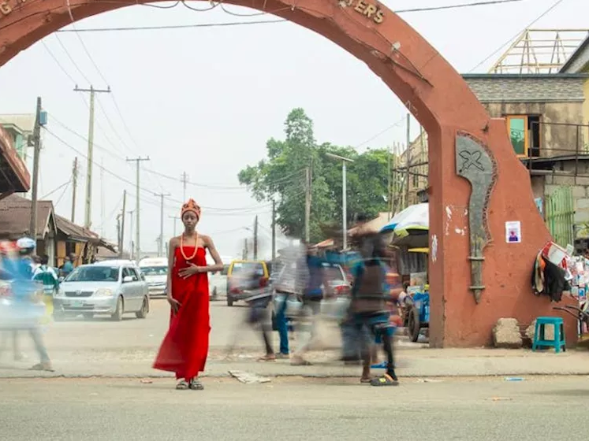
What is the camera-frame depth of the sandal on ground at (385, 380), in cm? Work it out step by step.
Edges: (369, 381), (398, 381)
True size parallel to the image plane ≈ 31.1 cm
Apparent size = 398 − 369 = 29 px
Focal length ≈ 940 px
Depth = focal length × true size ÷ apparent size = 940 × 31.1 ÷ 29 = 1008.1 cm
